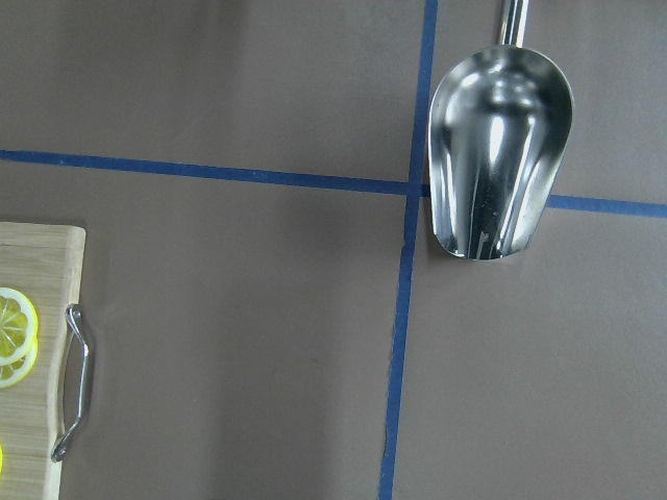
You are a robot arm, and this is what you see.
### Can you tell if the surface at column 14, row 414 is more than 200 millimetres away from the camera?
yes

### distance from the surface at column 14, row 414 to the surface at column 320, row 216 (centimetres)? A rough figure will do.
approx. 28 centimetres

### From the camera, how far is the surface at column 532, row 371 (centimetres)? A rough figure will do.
approx. 36 centimetres

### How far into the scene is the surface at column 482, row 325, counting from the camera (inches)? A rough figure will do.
approx. 14 inches

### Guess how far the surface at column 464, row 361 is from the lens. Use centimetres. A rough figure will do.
approx. 36 centimetres

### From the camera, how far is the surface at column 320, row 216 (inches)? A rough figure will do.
approx. 15 inches

